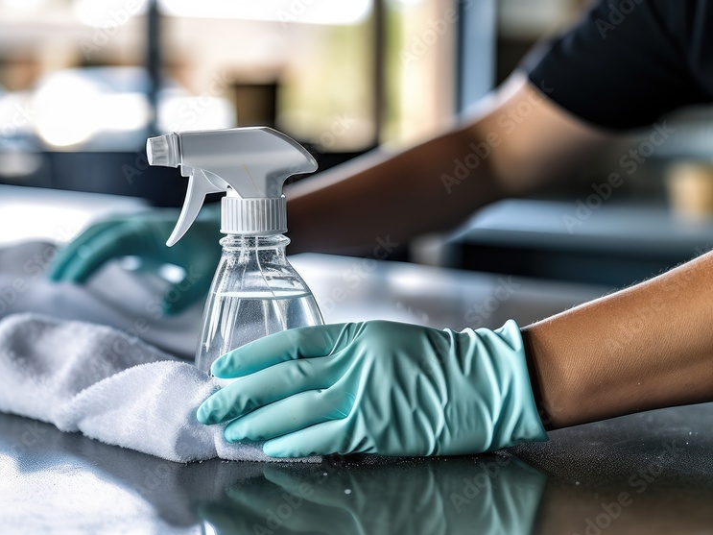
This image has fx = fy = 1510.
What's the distance from my viewpoint to the spray bottle at (247, 231)?
1. 180.7cm
2. 84.0cm
Answer: 2. 84.0cm
depth of the spot at (555, 77)
1. 147.6cm
2. 234.6cm
Answer: 1. 147.6cm
Give me the range from the camera to the teal rubber glove at (378, 390).
1. 83.5cm
2. 39.6cm
3. 176.0cm
Answer: 1. 83.5cm
What distance separates the spray bottle at (247, 231) from the spray nozzle at (233, 175)?
1. 3.2cm
2. 5.0cm
3. 2.0cm
Answer: 1. 3.2cm
